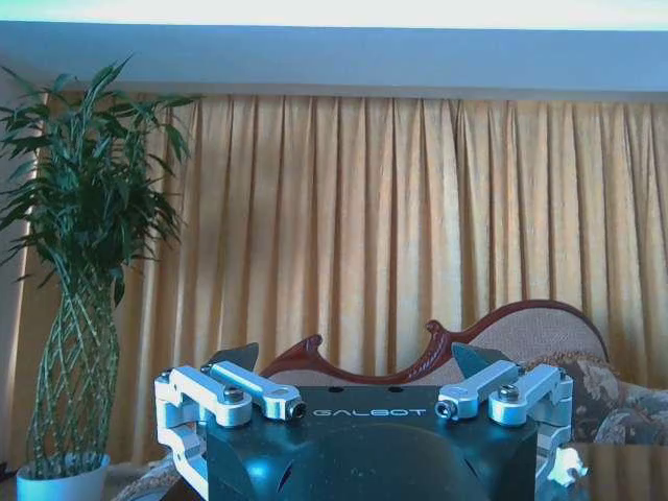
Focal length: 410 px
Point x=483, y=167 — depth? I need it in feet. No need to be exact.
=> Roughly 8ft
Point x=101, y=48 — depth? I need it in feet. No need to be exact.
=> Roughly 7ft
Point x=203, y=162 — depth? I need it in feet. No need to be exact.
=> Roughly 8ft
